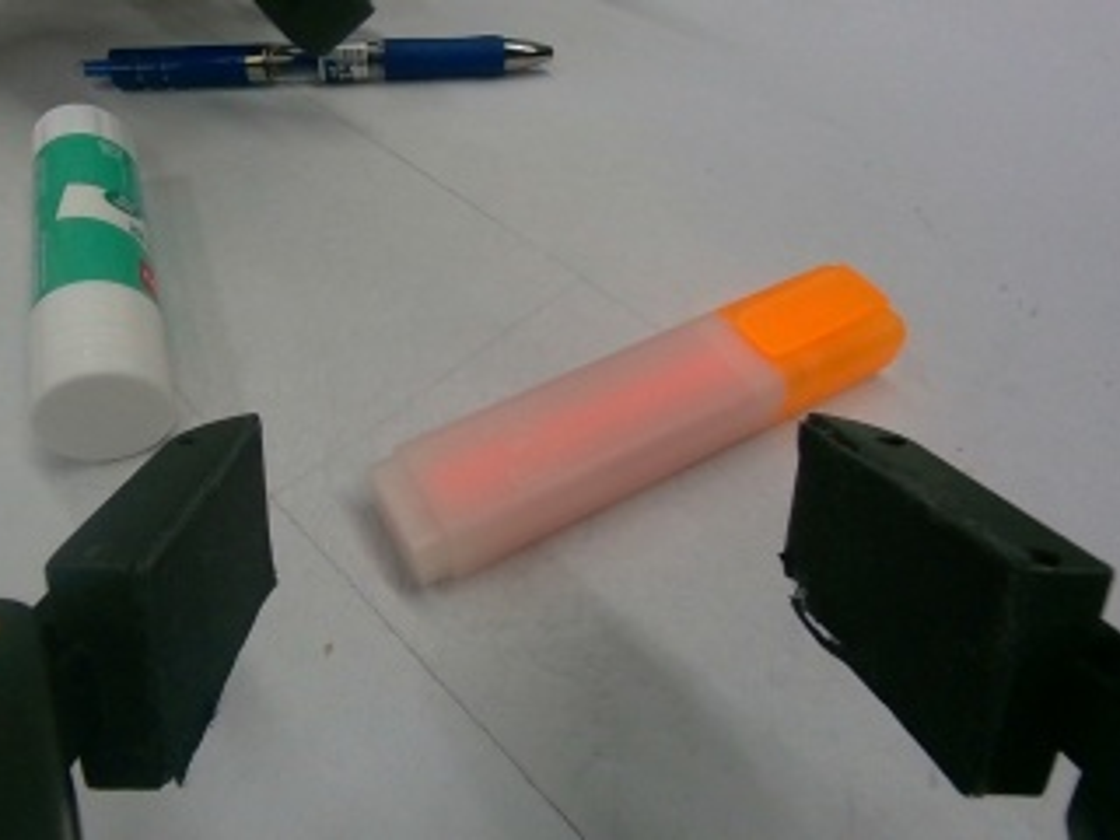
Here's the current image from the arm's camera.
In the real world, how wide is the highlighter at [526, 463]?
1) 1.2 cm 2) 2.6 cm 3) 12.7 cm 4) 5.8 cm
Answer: 2)
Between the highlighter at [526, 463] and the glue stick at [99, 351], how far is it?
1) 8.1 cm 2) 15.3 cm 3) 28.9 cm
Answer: 1)
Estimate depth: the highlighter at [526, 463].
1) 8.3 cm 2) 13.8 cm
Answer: 2)
